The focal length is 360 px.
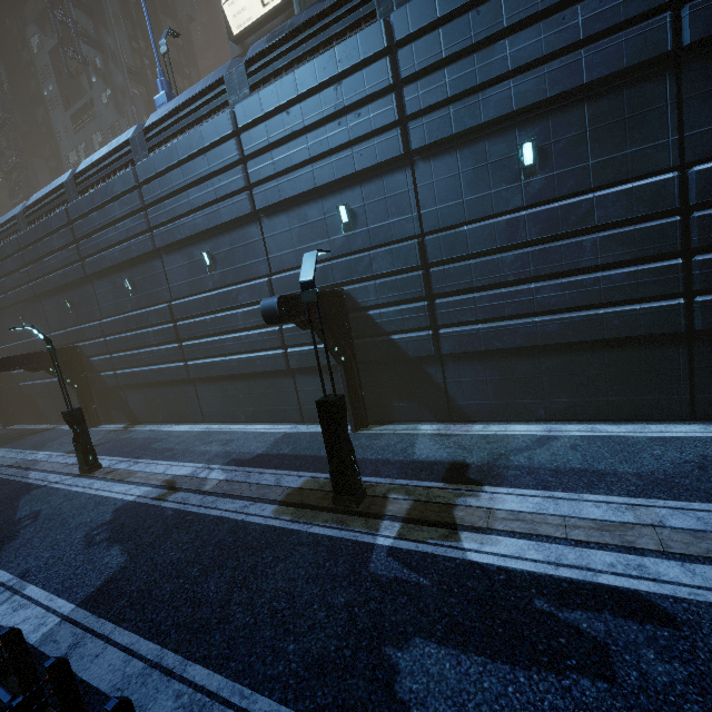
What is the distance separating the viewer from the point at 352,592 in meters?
5.60

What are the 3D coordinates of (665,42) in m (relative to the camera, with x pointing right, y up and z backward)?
(6.51, 6.58, -7.48)

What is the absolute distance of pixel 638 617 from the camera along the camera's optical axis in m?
4.39

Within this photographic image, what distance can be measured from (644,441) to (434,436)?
5063mm

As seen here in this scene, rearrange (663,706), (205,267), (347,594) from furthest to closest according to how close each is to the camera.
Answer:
(205,267) → (347,594) → (663,706)

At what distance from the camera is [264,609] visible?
5594 mm

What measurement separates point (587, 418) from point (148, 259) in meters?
18.5

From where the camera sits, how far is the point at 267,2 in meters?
22.8

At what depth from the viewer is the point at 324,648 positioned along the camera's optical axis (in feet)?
15.6

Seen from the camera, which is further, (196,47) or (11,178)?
(196,47)

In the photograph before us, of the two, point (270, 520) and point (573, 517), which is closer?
point (573, 517)

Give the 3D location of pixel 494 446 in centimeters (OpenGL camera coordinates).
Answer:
(369, -242, -948)

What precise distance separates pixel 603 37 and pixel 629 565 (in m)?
10.7

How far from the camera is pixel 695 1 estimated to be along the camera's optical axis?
7191mm

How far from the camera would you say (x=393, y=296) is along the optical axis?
11.4 m

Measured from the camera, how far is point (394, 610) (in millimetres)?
5141

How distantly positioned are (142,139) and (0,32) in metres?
46.3

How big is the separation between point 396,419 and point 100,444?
1453cm

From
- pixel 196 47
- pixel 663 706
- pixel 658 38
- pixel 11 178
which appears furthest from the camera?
pixel 196 47

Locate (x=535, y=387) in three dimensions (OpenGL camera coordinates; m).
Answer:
(5.19, -0.92, -10.29)

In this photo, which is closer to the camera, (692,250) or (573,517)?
(573,517)

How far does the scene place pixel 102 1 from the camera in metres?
32.9

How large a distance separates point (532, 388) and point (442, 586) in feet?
22.1
